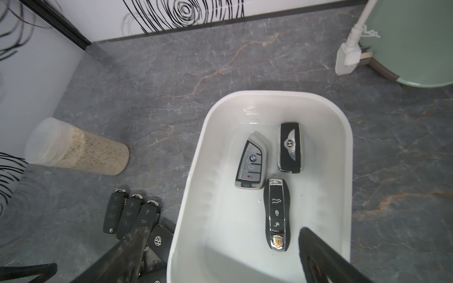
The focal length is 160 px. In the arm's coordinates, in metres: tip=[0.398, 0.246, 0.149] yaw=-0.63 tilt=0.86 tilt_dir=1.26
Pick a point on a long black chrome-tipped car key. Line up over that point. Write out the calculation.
Long black chrome-tipped car key: pixel (277, 212)
Going straight down, the gripper lands at: (256, 214)
Offset right in the image ≈ 0.028 m
Offset up in the image ≈ 0.003 m
Image right, in the arm's axes = (cos(yaw), sin(yaw)) = (cos(-0.63), sin(-0.63)) = (0.808, -0.589)
Image up, in the arm's axes = (-sin(yaw), cos(yaw)) = (0.589, 0.808)
Move = offset right * image right + offset up * image up = 0.028 * (0.808, -0.589) + 0.003 * (0.589, 0.808) = (0.024, -0.014) m
New position = tip + move = (0.398, 0.246) + (0.024, -0.014) = (0.422, 0.232) m
Distance to move = sqrt(0.024^2 + (-0.014)^2) = 0.028 m
Lined up already (within 0.02 m)? 0.028 >= 0.02, so no
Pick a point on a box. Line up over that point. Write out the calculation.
Box: pixel (195, 172)
Going straight down, the gripper lands at: (256, 214)
Offset right in the image ≈ -0.065 m
Offset up in the image ≈ 0.048 m
Image right, in the arm's axes = (cos(yaw), sin(yaw)) = (cos(-0.63), sin(-0.63)) = (0.808, -0.589)
Image up, in the arm's axes = (-sin(yaw), cos(yaw)) = (0.589, 0.808)
Move = offset right * image right + offset up * image up = -0.065 * (0.808, -0.589) + 0.048 * (0.589, 0.808) = (-0.024, 0.077) m
New position = tip + move = (0.398, 0.246) + (-0.024, 0.077) = (0.374, 0.323) m
Distance to move = sqrt((-0.024)^2 + 0.077^2) = 0.081 m
Lined up already (within 0.02 m)? 0.081 >= 0.02, so no
